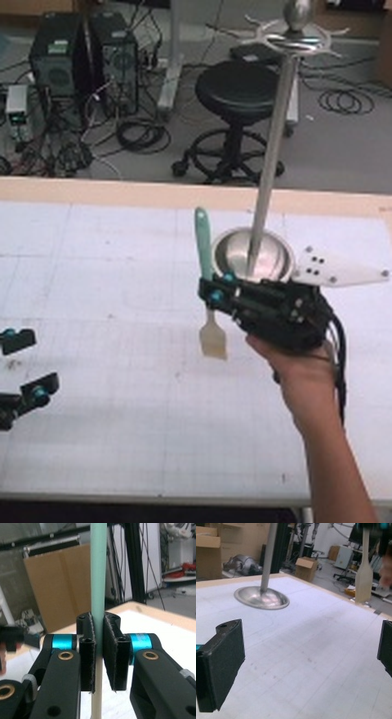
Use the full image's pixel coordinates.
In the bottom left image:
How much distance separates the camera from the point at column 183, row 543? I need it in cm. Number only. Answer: 282.9
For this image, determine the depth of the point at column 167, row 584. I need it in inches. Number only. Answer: 114.6
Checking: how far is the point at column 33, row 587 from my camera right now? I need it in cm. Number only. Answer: 184.4
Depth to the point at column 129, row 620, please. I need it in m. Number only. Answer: 0.601
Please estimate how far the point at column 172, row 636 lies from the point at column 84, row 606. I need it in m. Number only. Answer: 1.711
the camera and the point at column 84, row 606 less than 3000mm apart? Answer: Yes
